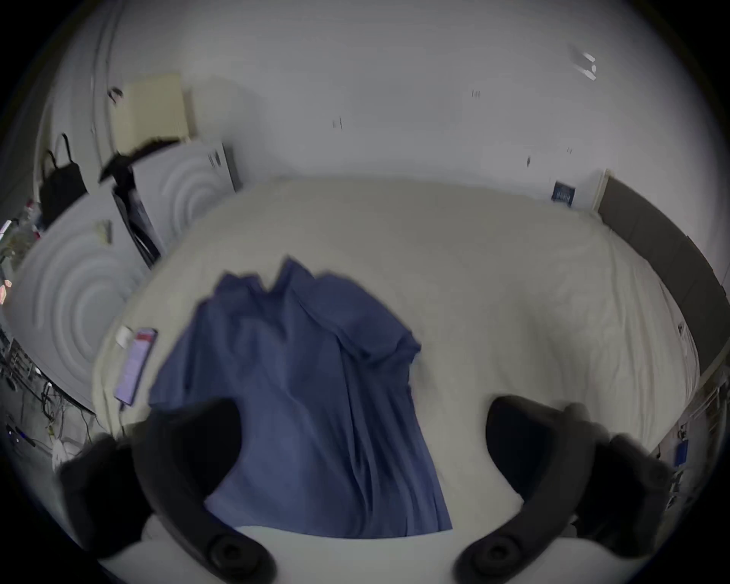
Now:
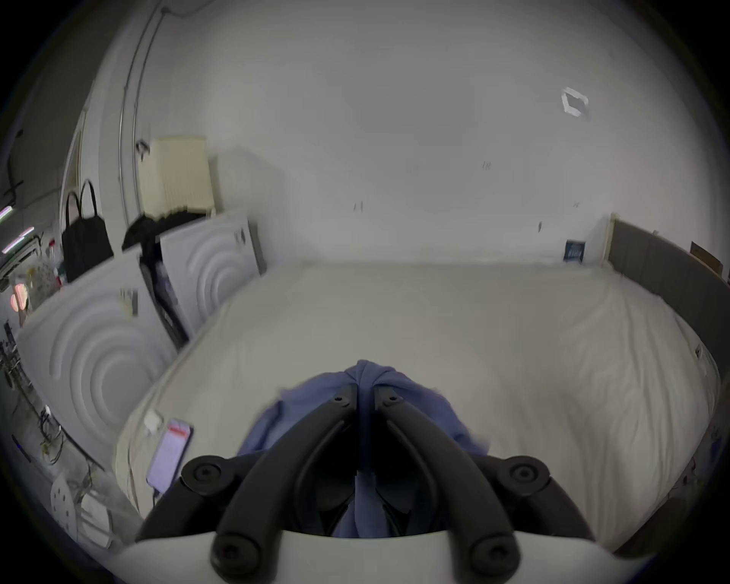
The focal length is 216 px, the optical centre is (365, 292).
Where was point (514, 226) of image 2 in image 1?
[501, 154]
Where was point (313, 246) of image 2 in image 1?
[289, 163]
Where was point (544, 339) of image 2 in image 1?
[519, 253]
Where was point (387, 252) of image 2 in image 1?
[365, 168]
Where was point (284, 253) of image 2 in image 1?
[260, 173]
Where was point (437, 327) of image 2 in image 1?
[406, 226]
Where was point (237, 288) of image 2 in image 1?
[211, 209]
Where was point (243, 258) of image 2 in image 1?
[217, 178]
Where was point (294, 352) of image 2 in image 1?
[259, 249]
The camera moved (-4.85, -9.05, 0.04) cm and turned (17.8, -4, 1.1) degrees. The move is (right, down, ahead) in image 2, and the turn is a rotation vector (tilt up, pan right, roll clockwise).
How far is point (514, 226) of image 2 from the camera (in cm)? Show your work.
In image 1: (501, 154)
Lens distortion: too large to triangulate
Estimated depth: about 92.1 cm
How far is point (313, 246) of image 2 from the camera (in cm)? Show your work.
In image 1: (289, 163)
Lens distortion: too large to triangulate
Estimated depth: about 117.2 cm
